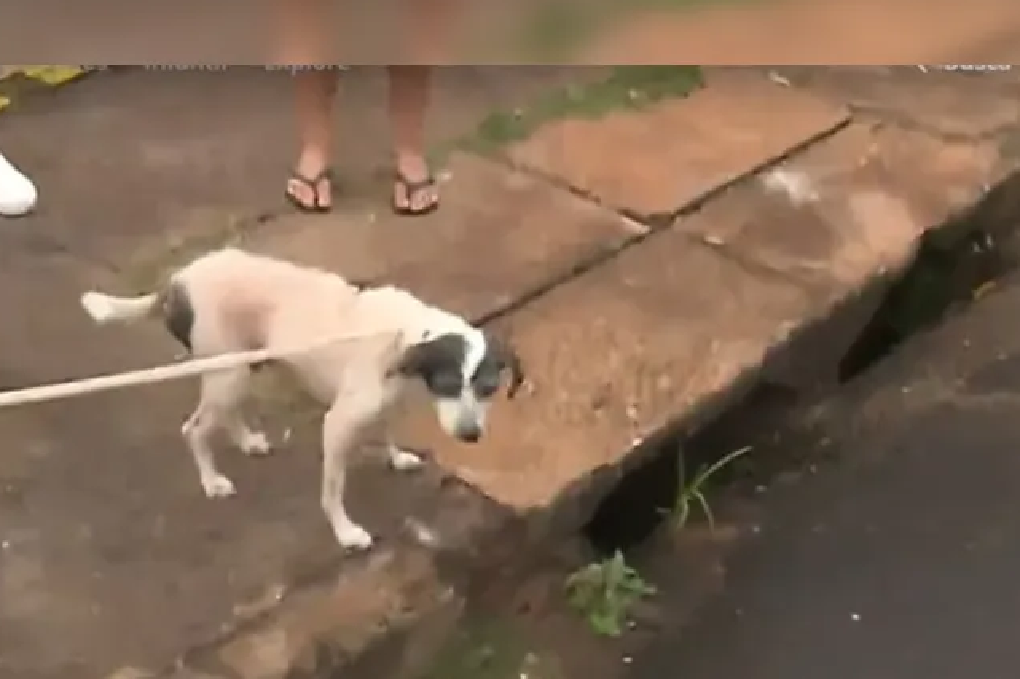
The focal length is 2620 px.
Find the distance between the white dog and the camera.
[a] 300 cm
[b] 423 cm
b
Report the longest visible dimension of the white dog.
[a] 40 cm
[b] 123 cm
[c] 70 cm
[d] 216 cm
c
